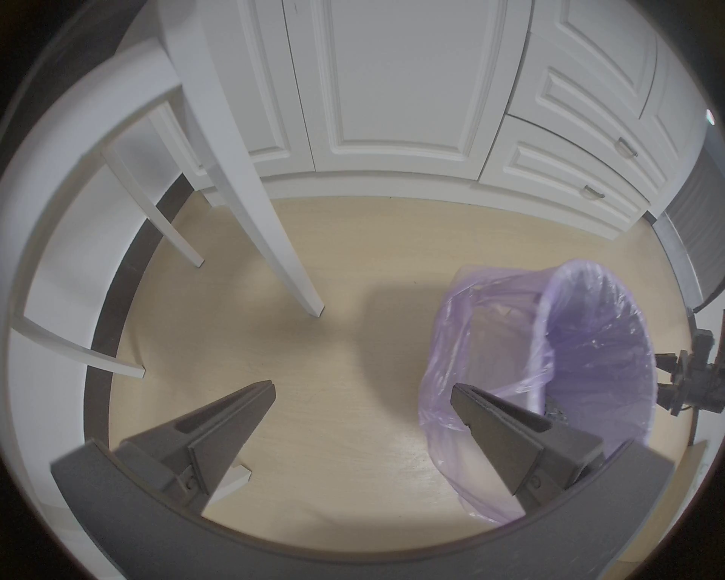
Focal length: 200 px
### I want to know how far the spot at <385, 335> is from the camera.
340 millimeters

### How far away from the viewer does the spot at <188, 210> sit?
542 millimeters

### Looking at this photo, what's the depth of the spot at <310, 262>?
415 millimeters

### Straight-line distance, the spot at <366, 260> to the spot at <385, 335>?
164 millimeters

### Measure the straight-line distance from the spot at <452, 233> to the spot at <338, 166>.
317 millimeters

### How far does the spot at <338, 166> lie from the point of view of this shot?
411 millimeters

